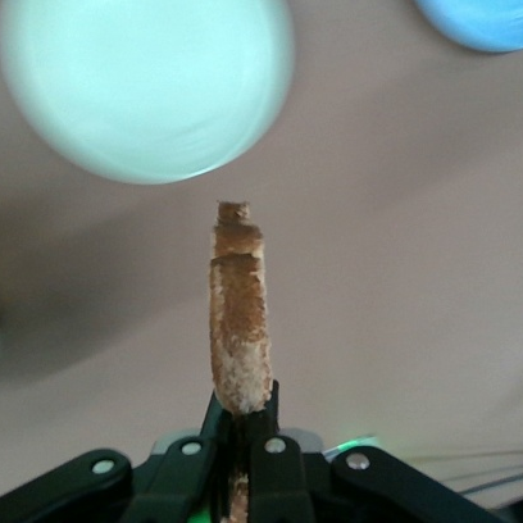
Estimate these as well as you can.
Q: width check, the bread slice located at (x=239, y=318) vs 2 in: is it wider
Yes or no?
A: No
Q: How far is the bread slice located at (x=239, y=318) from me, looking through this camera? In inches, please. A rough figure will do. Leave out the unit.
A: 6
